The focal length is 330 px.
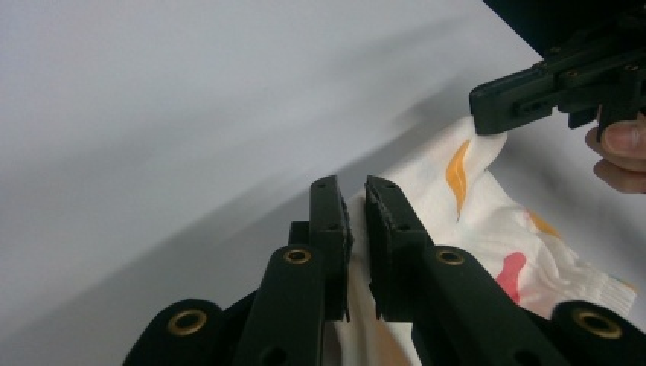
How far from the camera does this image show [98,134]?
12.7 cm

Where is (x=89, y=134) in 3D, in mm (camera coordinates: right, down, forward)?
(-89, -18, 125)

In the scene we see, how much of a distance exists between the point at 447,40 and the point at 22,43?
1.012ft

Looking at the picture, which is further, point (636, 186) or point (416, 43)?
point (416, 43)

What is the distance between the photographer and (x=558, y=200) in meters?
0.251

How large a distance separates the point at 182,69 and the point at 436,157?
0.440ft

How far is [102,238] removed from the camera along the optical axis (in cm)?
10.8

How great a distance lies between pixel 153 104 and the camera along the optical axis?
5.66 inches

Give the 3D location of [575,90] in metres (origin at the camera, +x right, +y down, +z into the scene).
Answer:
(0.130, -0.048, 0.170)

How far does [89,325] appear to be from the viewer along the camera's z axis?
0.096 meters

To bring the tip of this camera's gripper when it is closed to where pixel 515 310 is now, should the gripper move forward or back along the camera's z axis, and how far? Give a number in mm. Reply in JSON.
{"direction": "back", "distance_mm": 59}

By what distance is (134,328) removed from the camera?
0.331ft

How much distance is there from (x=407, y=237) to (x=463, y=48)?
30.9 centimetres

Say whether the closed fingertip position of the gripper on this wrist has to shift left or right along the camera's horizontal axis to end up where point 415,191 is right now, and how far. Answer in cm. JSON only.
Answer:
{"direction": "right", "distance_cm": 3.0}

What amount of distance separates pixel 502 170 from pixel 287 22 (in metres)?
0.181

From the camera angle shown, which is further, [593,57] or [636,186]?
[636,186]

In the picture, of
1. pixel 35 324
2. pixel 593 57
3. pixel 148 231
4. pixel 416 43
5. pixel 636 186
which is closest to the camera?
pixel 35 324

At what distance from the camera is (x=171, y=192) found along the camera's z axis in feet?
0.414

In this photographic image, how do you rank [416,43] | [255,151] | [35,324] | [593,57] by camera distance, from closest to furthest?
[35,324], [255,151], [593,57], [416,43]

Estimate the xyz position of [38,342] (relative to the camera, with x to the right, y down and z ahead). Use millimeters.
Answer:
(-78, 43, 90)

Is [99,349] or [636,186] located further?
[636,186]

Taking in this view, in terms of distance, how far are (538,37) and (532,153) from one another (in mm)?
271

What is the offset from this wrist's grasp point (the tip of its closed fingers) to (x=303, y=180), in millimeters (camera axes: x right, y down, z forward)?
(-19, -9, 44)

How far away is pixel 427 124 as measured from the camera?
0.224 metres

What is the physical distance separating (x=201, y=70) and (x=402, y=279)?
14.4 centimetres

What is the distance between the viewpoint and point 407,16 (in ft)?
0.992

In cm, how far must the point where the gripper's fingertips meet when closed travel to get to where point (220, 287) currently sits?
5.5
